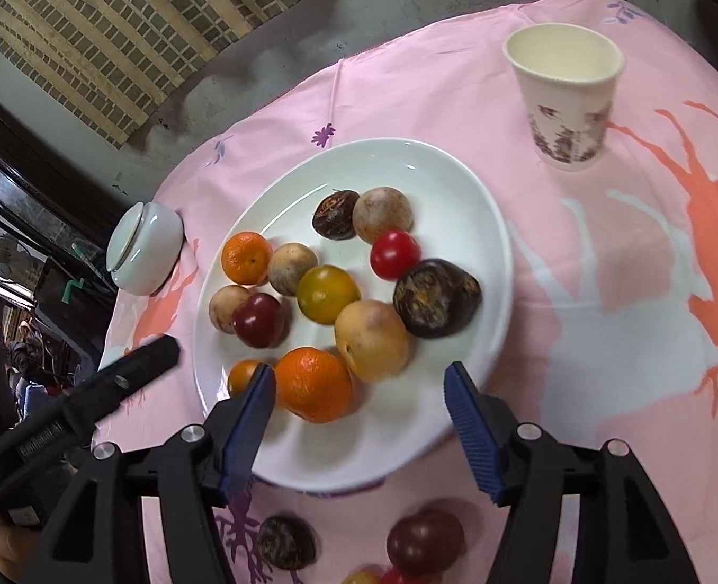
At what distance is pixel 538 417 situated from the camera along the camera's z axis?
5.63 inches

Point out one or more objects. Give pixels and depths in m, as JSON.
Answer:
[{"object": "dark tomato", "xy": [425, 541], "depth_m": 0.120}, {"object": "white plate", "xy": [451, 194], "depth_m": 0.201}, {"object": "paper cup", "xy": [565, 99], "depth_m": 0.122}, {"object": "pale lidded bowl", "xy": [146, 247], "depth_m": 0.360}, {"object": "red cherry tomato", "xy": [394, 254], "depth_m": 0.190}, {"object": "dark wrinkled fruit", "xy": [285, 542], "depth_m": 0.162}]

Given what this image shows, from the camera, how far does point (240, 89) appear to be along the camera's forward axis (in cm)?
80.4

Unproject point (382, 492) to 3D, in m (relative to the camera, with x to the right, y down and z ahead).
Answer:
(0.014, 0.119, 0.168)

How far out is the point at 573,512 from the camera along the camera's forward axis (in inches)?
4.36

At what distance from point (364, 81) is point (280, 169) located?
0.145 metres

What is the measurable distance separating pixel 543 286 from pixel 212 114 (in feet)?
3.545

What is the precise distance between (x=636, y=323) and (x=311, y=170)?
0.271 meters

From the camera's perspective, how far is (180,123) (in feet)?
2.891

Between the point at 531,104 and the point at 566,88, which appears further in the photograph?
the point at 531,104

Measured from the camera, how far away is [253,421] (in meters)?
0.094

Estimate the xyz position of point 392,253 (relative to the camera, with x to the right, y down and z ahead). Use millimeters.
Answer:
(19, -23, 191)

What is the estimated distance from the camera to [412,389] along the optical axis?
180 mm

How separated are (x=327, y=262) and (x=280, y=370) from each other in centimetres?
10.1

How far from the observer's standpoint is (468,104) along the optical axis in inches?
9.35

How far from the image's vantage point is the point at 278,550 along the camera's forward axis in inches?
6.29

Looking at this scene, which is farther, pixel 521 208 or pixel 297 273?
pixel 297 273

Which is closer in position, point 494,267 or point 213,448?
point 213,448
